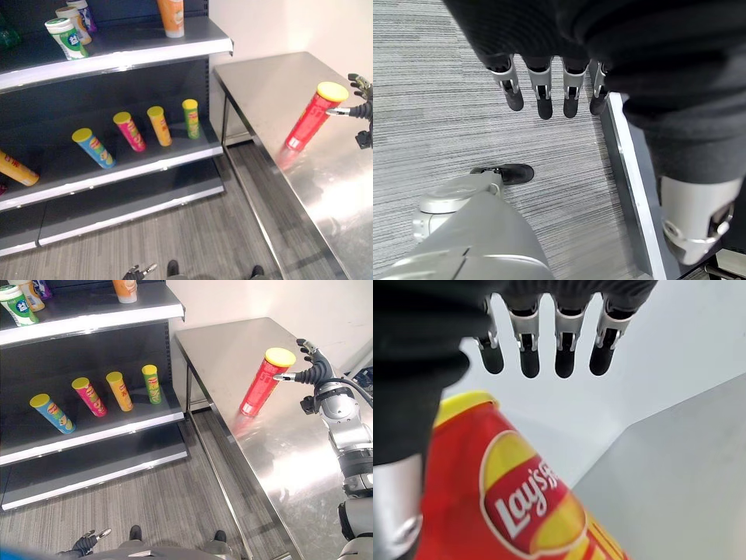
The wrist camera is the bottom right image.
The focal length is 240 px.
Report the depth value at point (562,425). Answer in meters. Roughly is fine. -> About 0.72 m from the camera.
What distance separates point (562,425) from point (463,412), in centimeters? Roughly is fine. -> Somewhere around 60 cm.
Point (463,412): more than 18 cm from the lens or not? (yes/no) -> no
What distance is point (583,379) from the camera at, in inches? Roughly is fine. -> Estimated at 28 in.
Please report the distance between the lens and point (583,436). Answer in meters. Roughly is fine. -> About 0.74 m.
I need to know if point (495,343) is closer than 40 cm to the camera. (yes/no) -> yes
